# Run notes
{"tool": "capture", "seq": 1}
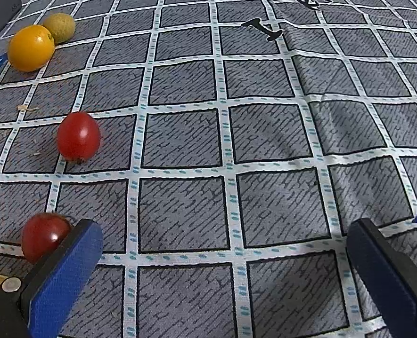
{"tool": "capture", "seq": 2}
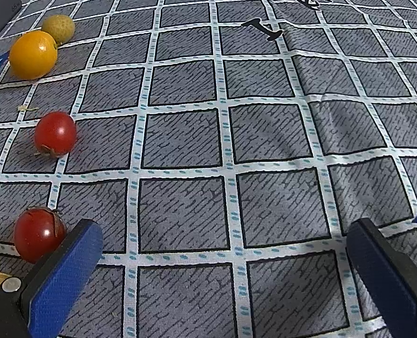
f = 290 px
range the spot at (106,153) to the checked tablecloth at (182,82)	5.9 centimetres
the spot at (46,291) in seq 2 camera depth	6.7 centimetres
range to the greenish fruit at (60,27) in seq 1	17.8 centimetres
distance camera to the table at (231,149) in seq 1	13.4 centimetres
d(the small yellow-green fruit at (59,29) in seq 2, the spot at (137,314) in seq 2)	19.6 centimetres
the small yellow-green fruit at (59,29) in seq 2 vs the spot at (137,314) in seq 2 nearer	the spot at (137,314) in seq 2
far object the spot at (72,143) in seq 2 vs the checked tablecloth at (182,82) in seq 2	the checked tablecloth at (182,82) in seq 2
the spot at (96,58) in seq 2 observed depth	17.6 centimetres
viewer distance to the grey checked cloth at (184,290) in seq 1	10.4 centimetres
